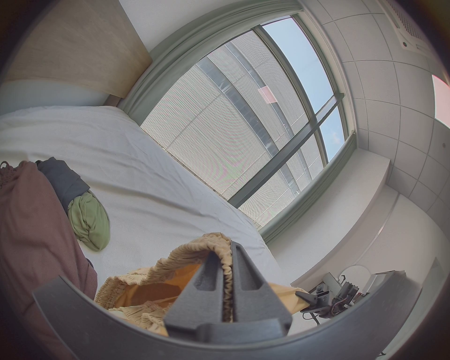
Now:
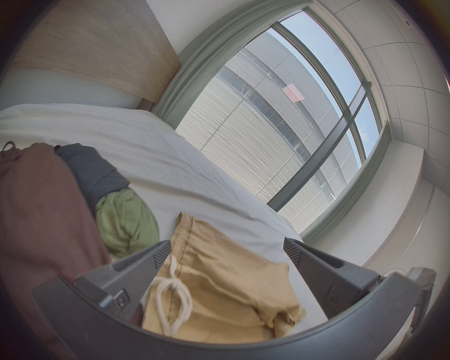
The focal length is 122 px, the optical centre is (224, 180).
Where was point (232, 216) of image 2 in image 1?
[180, 212]
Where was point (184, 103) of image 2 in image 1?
[150, 101]
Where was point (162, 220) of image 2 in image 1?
[114, 215]
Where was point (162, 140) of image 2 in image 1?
[123, 140]
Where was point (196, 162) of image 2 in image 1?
[155, 161]
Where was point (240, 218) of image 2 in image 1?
[189, 215]
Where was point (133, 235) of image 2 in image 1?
[91, 226]
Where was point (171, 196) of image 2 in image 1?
[123, 196]
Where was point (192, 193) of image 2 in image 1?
[143, 193]
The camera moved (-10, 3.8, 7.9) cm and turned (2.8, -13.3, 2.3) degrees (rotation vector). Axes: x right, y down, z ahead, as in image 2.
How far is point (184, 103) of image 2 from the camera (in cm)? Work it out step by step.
In image 1: (150, 101)
Lens distortion: too large to triangulate
Estimated depth ≈ 85.2 cm
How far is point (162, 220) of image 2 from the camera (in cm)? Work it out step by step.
In image 1: (114, 215)
Lens distortion: too large to triangulate
Estimated depth ≈ 23.3 cm
